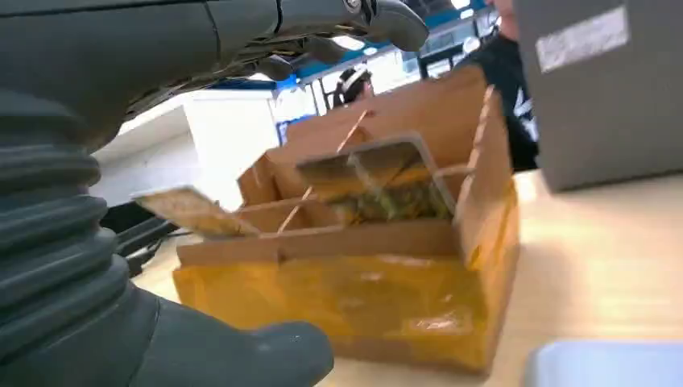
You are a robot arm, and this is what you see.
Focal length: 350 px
Depth to the spot at pixel (390, 222), please. Report lengths in cm. Answer in JSON.

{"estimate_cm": 14.4}

Depth to the cards at (378, 189), please. Report lengths in cm. Answer in JSON.

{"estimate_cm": 13.2}

Depth to the spot at pixel (265, 264), please. Report lengths in cm. Answer in JSON.

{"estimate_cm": 18.6}

Depth to the spot at pixel (348, 195), please. Report lengths in cm. Answer in JSON.

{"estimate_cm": 14.0}

Depth to the spot at pixel (314, 310), please. Report lengths in cm. Answer in JSON.

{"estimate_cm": 17.7}

Depth to the spot at pixel (258, 264), please. Report lengths in cm. Answer in JSON.

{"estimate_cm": 18.8}

Report the depth value at the spot at pixel (188, 264). Report lengths in cm. Answer in JSON.

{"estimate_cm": 22.4}

